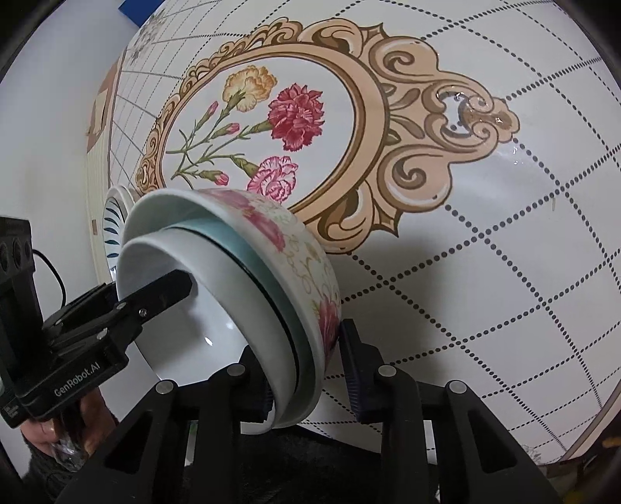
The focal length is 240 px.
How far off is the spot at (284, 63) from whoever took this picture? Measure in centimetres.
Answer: approx. 12.6 centimetres
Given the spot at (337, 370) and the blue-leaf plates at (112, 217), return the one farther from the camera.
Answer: the blue-leaf plates at (112, 217)
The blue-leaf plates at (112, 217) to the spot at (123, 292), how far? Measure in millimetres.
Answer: approx. 262 millimetres
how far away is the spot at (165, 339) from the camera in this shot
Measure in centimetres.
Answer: approx. 13.8 centimetres
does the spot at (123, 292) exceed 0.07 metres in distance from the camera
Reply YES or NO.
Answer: YES
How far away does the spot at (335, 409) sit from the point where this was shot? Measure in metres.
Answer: approx. 0.189 metres
